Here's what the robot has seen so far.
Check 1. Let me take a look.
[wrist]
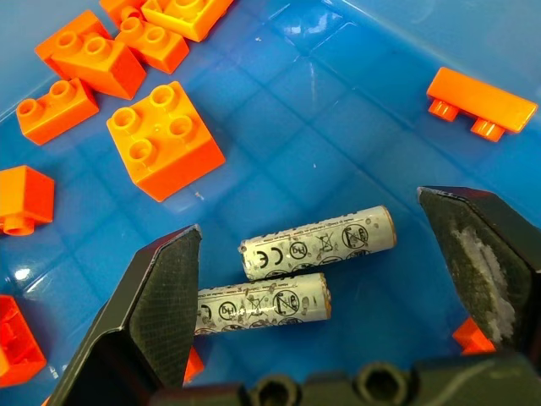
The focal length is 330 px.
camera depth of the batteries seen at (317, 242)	108 millimetres
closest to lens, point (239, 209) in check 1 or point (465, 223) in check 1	Point (465, 223) in check 1
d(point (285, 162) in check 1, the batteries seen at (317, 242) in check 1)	40 millimetres
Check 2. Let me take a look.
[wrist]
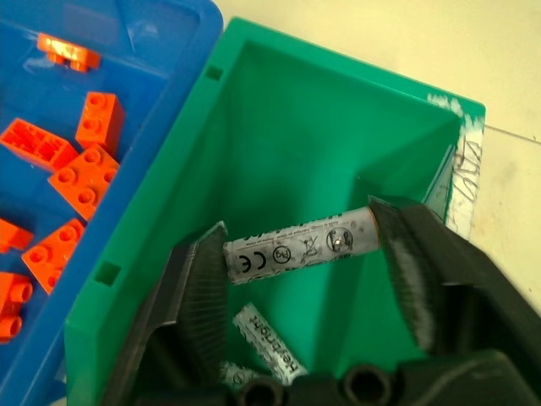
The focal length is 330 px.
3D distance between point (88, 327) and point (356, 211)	85 millimetres
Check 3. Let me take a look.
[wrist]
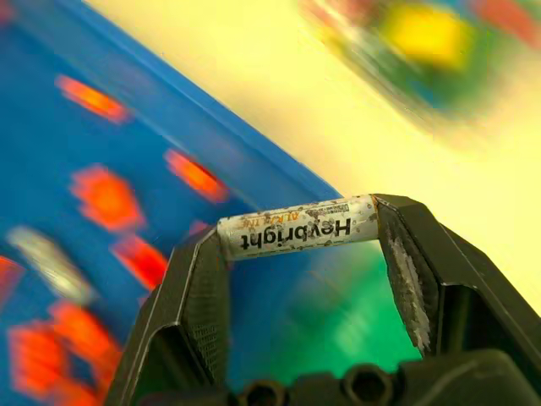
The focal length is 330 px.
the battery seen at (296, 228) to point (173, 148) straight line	137 millimetres
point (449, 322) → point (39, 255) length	198 millimetres
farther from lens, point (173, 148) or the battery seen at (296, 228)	Point (173, 148)
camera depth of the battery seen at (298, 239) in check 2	101 millimetres
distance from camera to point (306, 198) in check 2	195 millimetres
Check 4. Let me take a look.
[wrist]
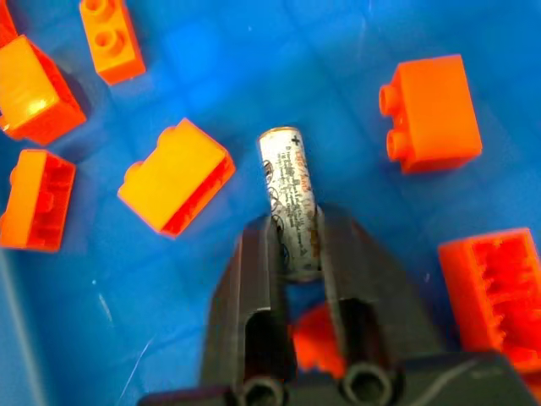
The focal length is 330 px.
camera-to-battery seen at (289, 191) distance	103 millimetres
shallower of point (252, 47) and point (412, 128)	Point (412, 128)
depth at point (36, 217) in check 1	136 millimetres
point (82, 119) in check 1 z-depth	157 millimetres
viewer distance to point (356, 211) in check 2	102 millimetres
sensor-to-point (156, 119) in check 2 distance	137 millimetres
